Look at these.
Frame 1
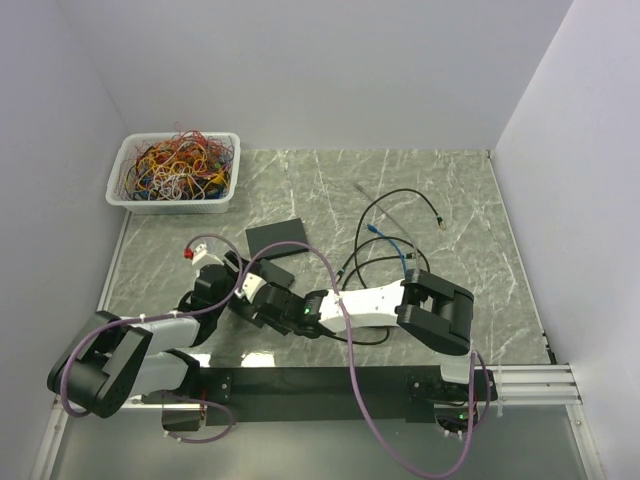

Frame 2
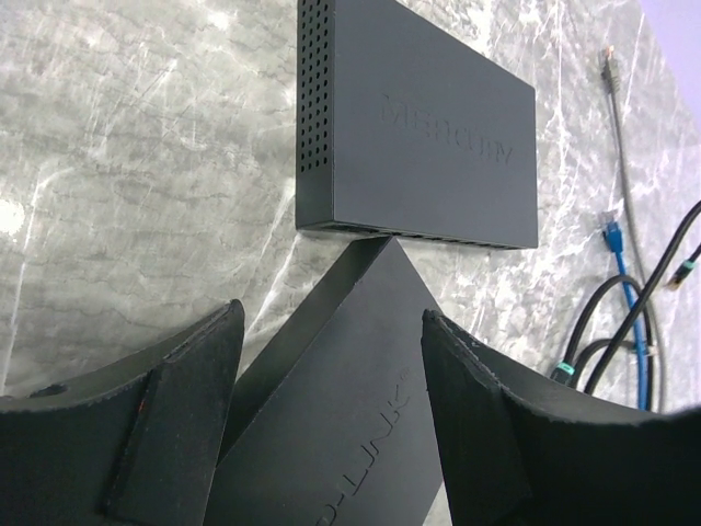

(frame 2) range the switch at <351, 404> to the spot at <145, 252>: 8.8 cm
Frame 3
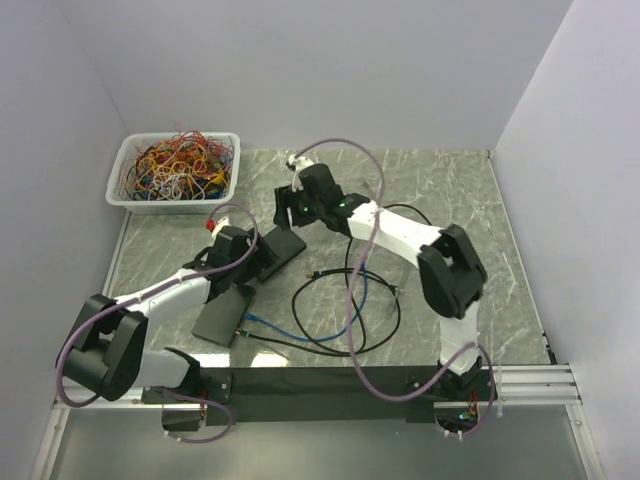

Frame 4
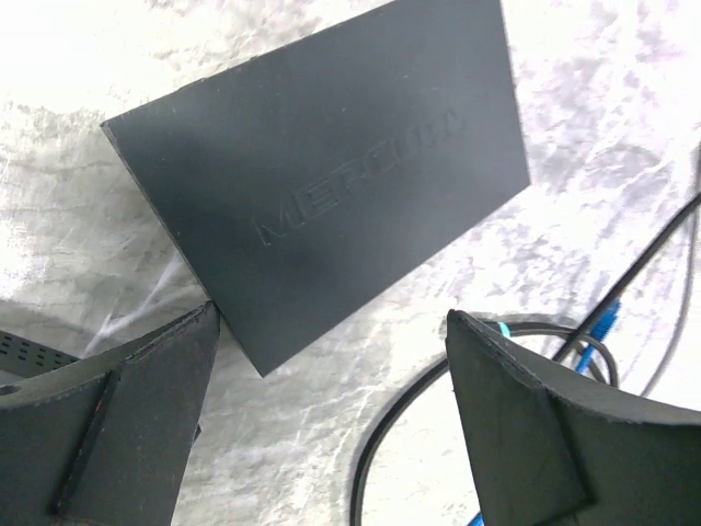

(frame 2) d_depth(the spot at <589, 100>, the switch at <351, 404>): 23.6 cm
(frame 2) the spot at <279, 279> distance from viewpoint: 16.8 cm
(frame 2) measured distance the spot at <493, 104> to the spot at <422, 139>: 6.8 cm
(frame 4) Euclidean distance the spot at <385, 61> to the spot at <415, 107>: 2.1 cm
